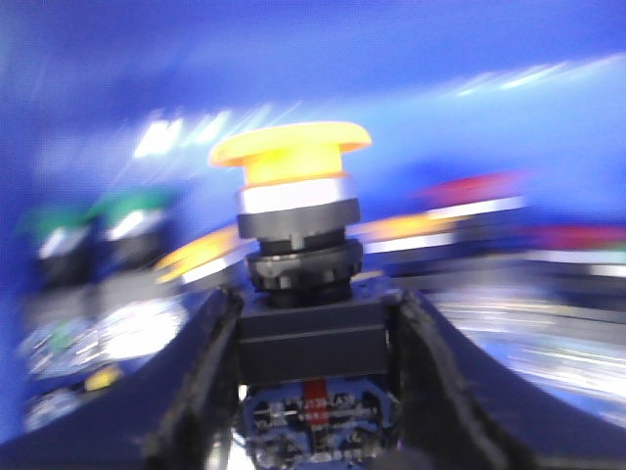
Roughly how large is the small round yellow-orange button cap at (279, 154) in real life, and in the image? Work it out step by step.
Real size ≈ 3.8 cm
Edges: (211, 163), (370, 143)
Size in the image = √((370 - 211)² + (163 - 143)²) = 160 px
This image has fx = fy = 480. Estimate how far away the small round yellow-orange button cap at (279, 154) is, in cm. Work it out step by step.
Depth = focal length · real size / size in the image = 480 · 3.8 / 160 = 11.4 cm
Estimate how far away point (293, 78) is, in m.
0.280
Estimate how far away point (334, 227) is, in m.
0.106
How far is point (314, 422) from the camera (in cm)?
10.3
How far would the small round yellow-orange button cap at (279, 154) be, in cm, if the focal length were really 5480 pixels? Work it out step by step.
Depth = focal length · real size / size in the image = 5480 · 3.8 / 160 = 130.2 cm
